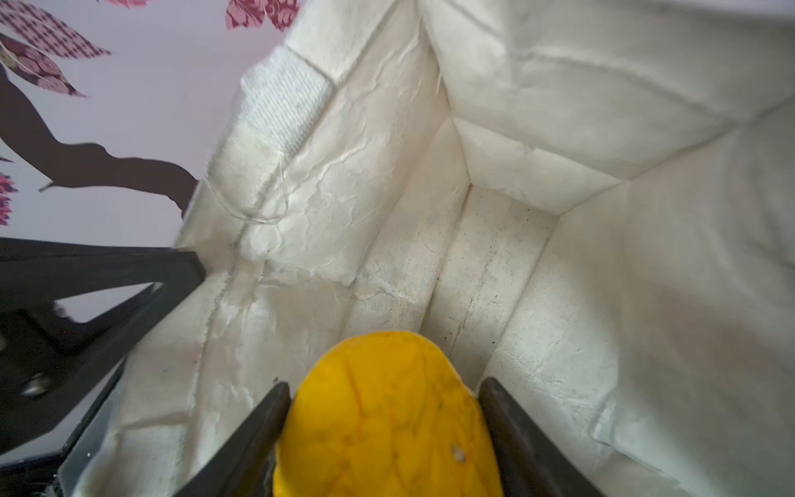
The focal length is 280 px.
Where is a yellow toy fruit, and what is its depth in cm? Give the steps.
Pixel: (388, 413)
Edges: (288, 413), (482, 413)
Span in the image = 482 - 288 = 194 px
Physical span ≈ 5.6 cm
Depth = focal length · physical span / span in the image = 280 · 5.6 / 194 = 8.1 cm
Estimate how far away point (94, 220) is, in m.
0.399
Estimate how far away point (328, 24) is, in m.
0.116
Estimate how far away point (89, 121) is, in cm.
35.3
